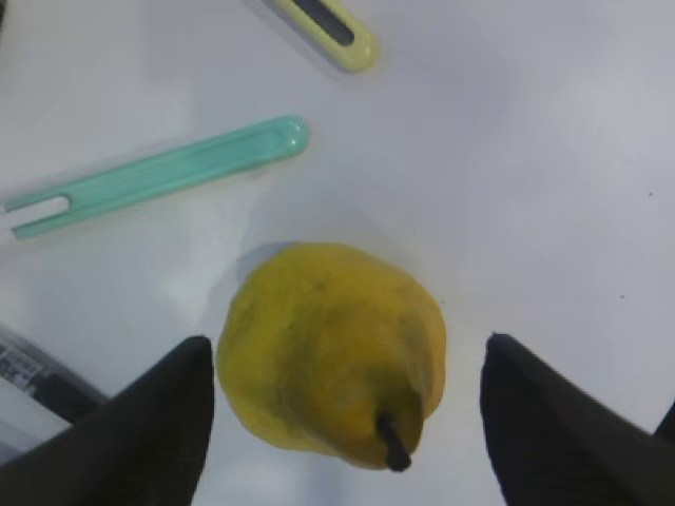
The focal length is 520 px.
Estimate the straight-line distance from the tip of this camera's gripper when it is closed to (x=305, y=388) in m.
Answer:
0.014

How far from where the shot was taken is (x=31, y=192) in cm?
20.5

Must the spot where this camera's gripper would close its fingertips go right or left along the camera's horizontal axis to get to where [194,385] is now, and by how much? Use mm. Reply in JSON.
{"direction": "left", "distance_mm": 31}

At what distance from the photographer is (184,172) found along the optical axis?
7.64 inches

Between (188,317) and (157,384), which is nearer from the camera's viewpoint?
(157,384)

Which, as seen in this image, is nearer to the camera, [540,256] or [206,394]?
[206,394]

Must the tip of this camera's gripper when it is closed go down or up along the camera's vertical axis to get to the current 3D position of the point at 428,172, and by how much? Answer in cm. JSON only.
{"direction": "up", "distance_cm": 5.6}

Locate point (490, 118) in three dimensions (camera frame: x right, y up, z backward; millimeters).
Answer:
(57, 44, -194)

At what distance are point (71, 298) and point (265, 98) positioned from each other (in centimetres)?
11.1

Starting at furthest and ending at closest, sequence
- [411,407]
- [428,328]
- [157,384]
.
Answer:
[428,328] > [411,407] > [157,384]

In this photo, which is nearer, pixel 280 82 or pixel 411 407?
pixel 411 407

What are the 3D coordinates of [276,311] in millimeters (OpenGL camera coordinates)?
(-17, -22, -148)

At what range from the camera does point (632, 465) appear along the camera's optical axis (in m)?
0.070

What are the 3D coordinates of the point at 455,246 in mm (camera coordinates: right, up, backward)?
(45, -4, -198)

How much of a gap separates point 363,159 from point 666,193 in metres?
0.112

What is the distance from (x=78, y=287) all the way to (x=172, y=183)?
2.30 inches

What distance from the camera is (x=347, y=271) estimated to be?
0.157 m

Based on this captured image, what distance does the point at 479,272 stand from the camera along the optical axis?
198 millimetres

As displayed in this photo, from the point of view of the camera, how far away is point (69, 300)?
0.208 metres

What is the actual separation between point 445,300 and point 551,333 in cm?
4.2

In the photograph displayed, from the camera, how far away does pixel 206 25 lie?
0.197 meters

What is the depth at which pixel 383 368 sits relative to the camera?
0.407 feet

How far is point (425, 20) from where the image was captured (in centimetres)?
19.2

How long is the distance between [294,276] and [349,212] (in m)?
0.052

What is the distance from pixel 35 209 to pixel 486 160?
169mm

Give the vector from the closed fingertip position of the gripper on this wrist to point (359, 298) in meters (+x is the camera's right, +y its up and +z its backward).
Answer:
(0.004, 0.014, -0.025)

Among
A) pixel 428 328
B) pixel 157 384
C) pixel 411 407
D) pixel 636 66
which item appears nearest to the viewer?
pixel 157 384
